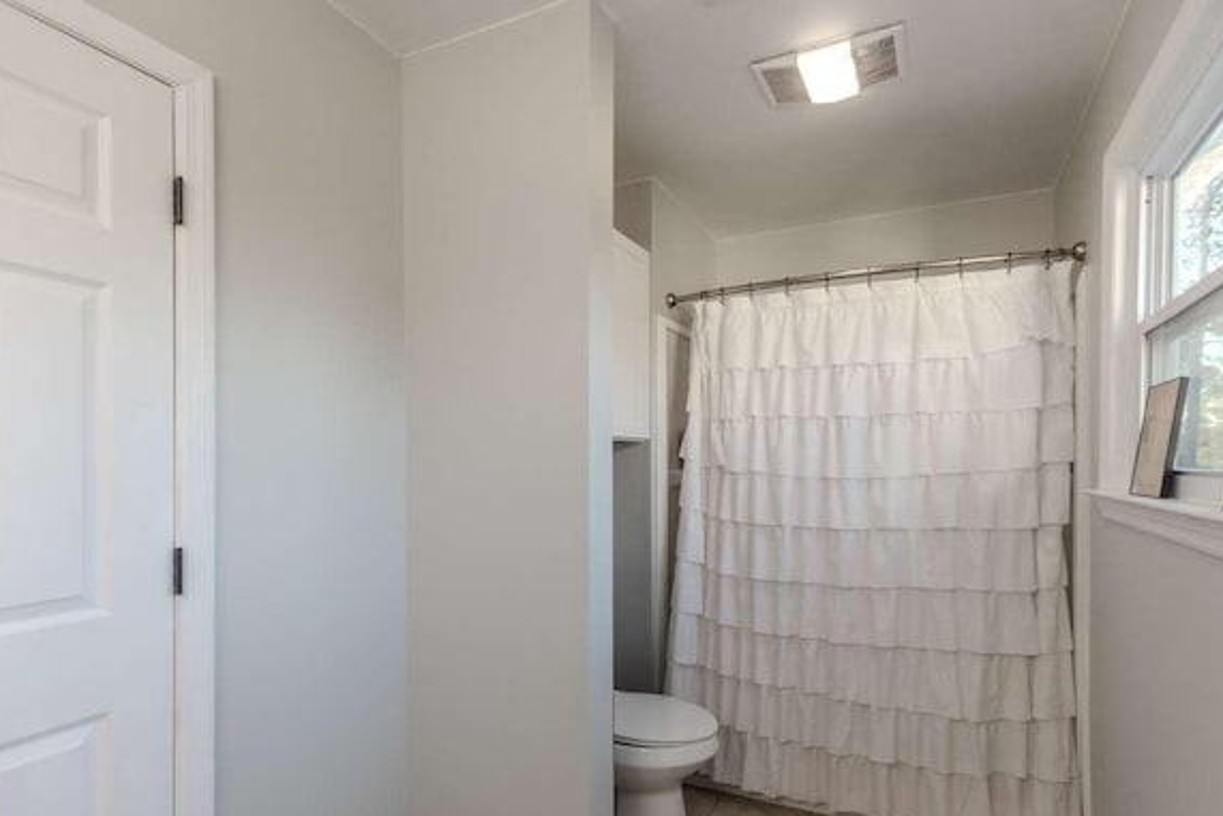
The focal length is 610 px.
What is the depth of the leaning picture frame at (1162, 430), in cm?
130.7
